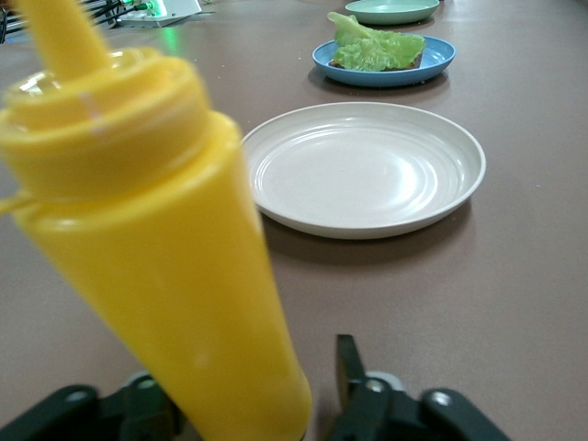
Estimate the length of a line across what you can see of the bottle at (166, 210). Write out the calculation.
Physical span ≈ 4.8 cm
Opposite edges: (77, 291), (241, 143)
Span in the image = √((241 − 77)² + (291 − 143)²) = 221 px
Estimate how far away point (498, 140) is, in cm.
33.9
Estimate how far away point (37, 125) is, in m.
0.06
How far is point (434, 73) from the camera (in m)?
0.45
